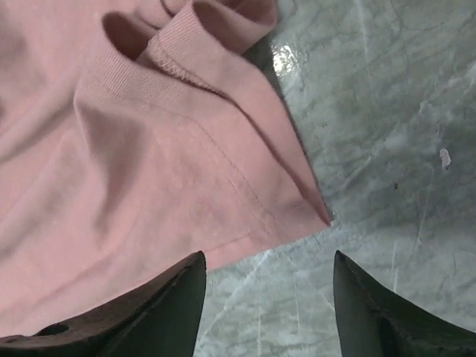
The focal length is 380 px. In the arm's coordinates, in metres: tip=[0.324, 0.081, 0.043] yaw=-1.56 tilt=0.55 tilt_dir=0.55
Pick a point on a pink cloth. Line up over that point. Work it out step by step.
Pink cloth: pixel (129, 146)
Spot straight below the gripper: (291, 230)
Error right in the image ~ -0.080 m
Error up in the image ~ 0.036 m
Image right, in the arm's axes = (cos(yaw), sin(yaw)) = (cos(-1.56), sin(-1.56)) = (0.011, -1.000)
Image up, in the arm's axes = (-sin(yaw), cos(yaw)) = (1.000, 0.011)
Move = error right * image right + error up * image up = -0.080 * (0.011, -1.000) + 0.036 * (1.000, 0.011) = (0.035, 0.080) m
Target = tip + move = (0.324, 0.081) + (0.035, 0.080) = (0.359, 0.161) m
Distance to move = sqrt(0.035**2 + 0.080**2) = 0.087 m
Lined up already (within 0.02 m)? 0.087 >= 0.02, so no
